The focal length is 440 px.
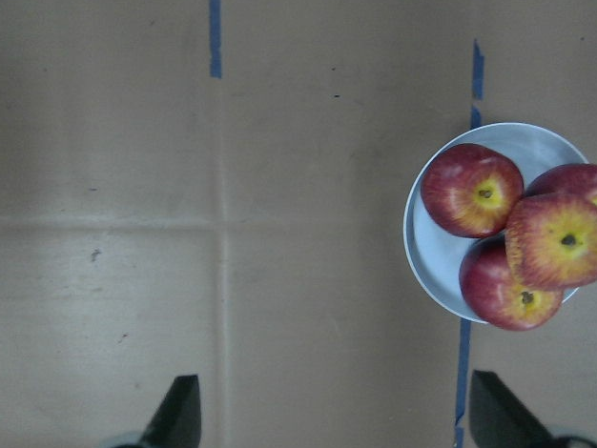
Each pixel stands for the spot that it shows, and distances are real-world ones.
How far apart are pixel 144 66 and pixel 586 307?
1.531 ft

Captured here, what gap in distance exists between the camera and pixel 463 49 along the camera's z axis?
38.9 centimetres

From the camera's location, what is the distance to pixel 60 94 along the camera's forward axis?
39.0 cm

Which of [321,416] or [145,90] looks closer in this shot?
[145,90]

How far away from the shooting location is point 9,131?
1.291 feet

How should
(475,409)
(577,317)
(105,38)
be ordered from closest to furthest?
(475,409) < (105,38) < (577,317)

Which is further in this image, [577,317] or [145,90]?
[577,317]

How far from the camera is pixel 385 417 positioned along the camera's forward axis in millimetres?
434

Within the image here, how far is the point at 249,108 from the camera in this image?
15.49 inches

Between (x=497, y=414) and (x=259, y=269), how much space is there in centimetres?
30.3

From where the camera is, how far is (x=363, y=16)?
38.5 cm

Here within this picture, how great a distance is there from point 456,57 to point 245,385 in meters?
0.36

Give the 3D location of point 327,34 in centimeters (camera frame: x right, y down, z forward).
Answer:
(2.5, -16.5, 38.6)

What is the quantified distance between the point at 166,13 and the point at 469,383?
0.44 metres

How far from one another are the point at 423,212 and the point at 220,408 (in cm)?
26.9

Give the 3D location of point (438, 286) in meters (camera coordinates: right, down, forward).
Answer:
(0.128, 0.058, 0.407)

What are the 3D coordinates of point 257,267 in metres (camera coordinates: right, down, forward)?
(-0.038, 0.040, 0.412)

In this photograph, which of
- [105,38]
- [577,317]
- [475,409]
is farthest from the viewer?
[577,317]

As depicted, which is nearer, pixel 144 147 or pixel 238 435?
pixel 144 147

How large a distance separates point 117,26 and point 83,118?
8.6 centimetres

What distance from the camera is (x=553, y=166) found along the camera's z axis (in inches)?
15.68

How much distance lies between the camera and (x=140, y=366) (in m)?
0.42

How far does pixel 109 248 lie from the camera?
40.8cm
